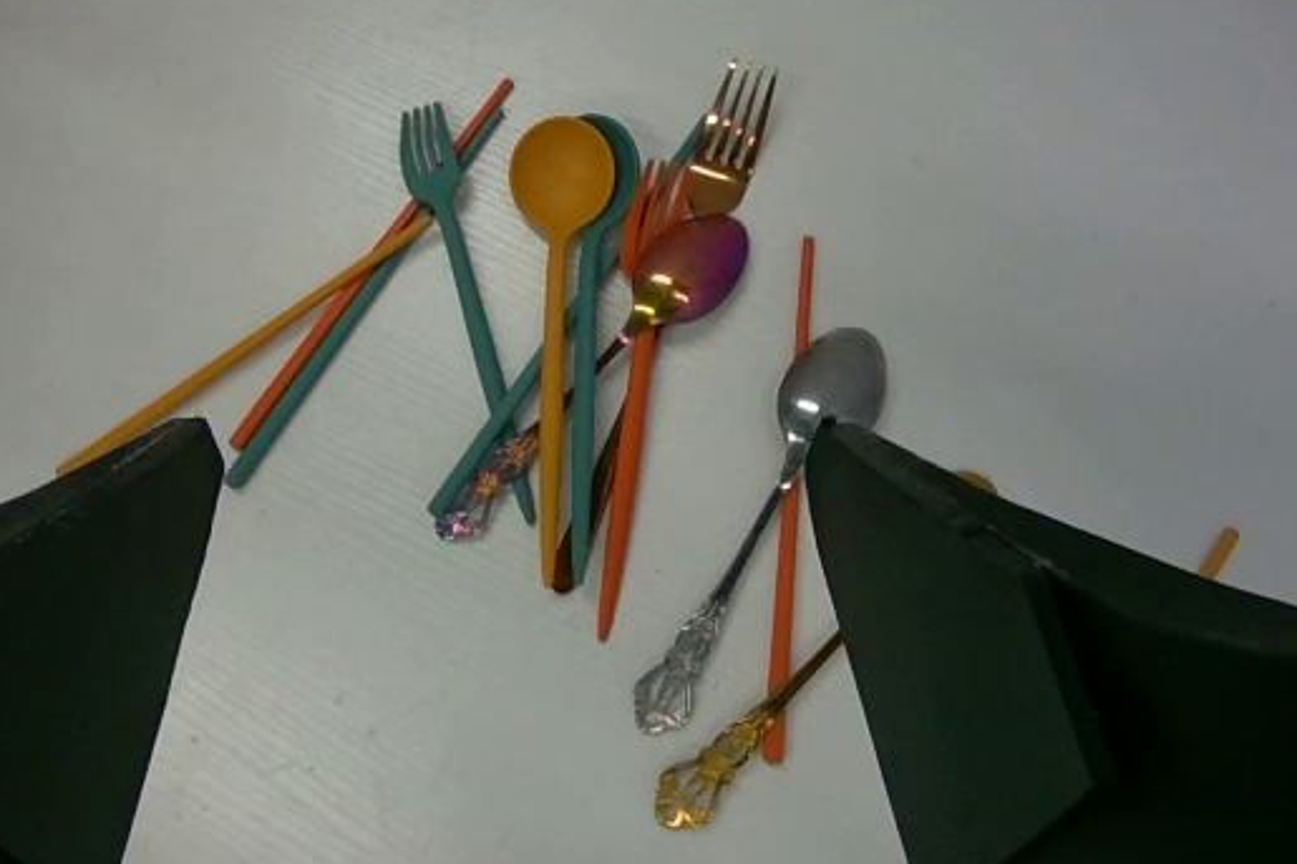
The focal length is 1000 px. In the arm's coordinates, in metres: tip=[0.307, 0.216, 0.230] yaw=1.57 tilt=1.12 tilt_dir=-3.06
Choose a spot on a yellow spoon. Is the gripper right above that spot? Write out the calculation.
Yellow spoon: pixel (560, 170)
Where the gripper would land: (620, 511)
Offset right in the image ≈ -0.018 m
Offset up in the image ≈ 0.129 m
Image right, in the arm's axes = (cos(yaw), sin(yaw)) = (cos(1.57), sin(1.57)) = (0.001, 1.000)
Image up, in the arm's axes = (-sin(yaw), cos(yaw)) = (-1.000, 0.001)
Move = offset right × image right + offset up × image up = -0.018 × (0.001, 1.000) + 0.129 × (-1.000, 0.001) = (-0.129, -0.018) m
New position = tip + move = (0.307, 0.216) + (-0.129, -0.018) = (0.178, 0.198) m
Length of the move = √((-0.129)² + (-0.018)²) = 0.130 m
Lined up (within 0.02 m)? 0.130 ≥ 0.02, so no
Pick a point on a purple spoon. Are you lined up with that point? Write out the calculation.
Purple spoon: pixel (696, 258)
Where the gripper would land: (620, 511)
Offset right in the image ≈ 0.032 m
Offset up in the image ≈ 0.092 m
Image right, in the arm's axes = (cos(yaw), sin(yaw)) = (cos(1.57), sin(1.57)) = (0.001, 1.000)
Image up, in the arm's axes = (-sin(yaw), cos(yaw)) = (-1.000, 0.001)
Move = offset right × image right + offset up × image up = 0.032 × (0.001, 1.000) + 0.092 × (-1.000, 0.001) = (-0.092, 0.032) m
New position = tip + move = (0.307, 0.216) + (-0.092, 0.032) = (0.215, 0.248) m
Length of the move = √((-0.092)² + 0.032²) = 0.097 m
Lined up (within 0.02 m)? 0.097 ≥ 0.02, so no
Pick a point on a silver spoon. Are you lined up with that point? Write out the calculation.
Silver spoon: pixel (834, 381)
Where the gripper would land: (620, 511)
Offset right in the image ≈ 0.078 m
Offset up in the image ≈ 0.044 m
Image right, in the arm's axes = (cos(yaw), sin(yaw)) = (cos(1.57), sin(1.57)) = (0.001, 1.000)
Image up, in the arm's axes = (-sin(yaw), cos(yaw)) = (-1.000, 0.001)
Move = offset right × image right + offset up × image up = 0.078 × (0.001, 1.000) + 0.044 × (-1.000, 0.001) = (-0.044, 0.078) m
New position = tip + move = (0.307, 0.216) + (-0.044, 0.078) = (0.263, 0.294) m
Length of the move = √((-0.044)² + 0.078²) = 0.090 m
Lined up (within 0.02 m)? 0.090 ≥ 0.02, so no
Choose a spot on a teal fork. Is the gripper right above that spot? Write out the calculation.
Teal fork: pixel (431, 170)
Where the gripper would land: (620, 511)
Offset right in the image ≈ -0.070 m
Offset up in the image ≈ 0.134 m
Image right, in the arm's axes = (cos(yaw), sin(yaw)) = (cos(1.57), sin(1.57)) = (0.001, 1.000)
Image up, in the arm's axes = (-sin(yaw), cos(yaw)) = (-1.000, 0.001)
Move = offset right × image right + offset up × image up = -0.070 × (0.001, 1.000) + 0.134 × (-1.000, 0.001) = (-0.134, -0.070) m
New position = tip + move = (0.307, 0.216) + (-0.134, -0.070) = (0.173, 0.146) m
Length of the move = √((-0.134)² + (-0.070)²) = 0.151 m
Lined up (within 0.02 m)? 0.151 ≥ 0.02, so no
